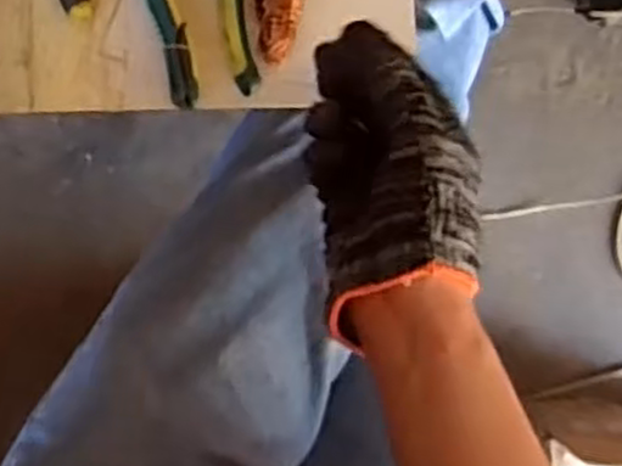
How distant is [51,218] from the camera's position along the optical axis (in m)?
0.884

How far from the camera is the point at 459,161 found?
40.7cm

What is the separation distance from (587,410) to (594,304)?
11.8cm

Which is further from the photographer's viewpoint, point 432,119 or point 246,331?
point 246,331

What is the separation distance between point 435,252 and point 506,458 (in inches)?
3.58

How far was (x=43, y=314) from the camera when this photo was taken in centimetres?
88.2

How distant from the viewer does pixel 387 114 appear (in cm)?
41.3

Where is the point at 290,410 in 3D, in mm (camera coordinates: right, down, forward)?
(-16, 109, 549)

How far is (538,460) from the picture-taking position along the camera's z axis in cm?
39.2

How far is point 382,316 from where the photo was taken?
0.402 m

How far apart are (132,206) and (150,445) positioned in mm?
427

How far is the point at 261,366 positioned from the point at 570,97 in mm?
604

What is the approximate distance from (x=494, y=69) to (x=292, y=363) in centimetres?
55.1

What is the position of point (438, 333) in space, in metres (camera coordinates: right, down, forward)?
(0.052, 0.043, 0.390)

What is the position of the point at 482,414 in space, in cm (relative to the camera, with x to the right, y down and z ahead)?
(6.9, 7.6, 38.7)

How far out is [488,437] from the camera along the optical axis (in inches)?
15.21

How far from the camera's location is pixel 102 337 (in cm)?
52.8

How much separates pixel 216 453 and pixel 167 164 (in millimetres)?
464

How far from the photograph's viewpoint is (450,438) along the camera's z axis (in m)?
0.390
